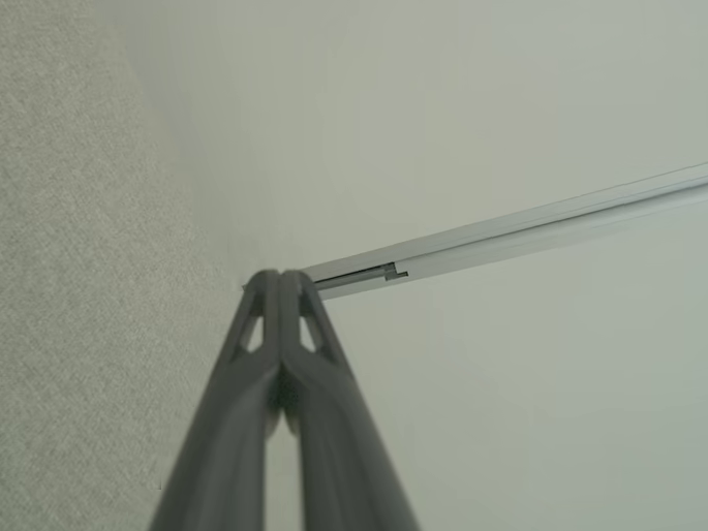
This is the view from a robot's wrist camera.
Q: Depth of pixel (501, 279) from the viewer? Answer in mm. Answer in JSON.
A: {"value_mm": 801}
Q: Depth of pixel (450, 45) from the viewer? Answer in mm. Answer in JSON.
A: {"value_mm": 640}
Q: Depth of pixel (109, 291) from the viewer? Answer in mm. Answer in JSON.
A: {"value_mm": 254}
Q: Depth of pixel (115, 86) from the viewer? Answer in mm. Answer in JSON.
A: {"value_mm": 331}
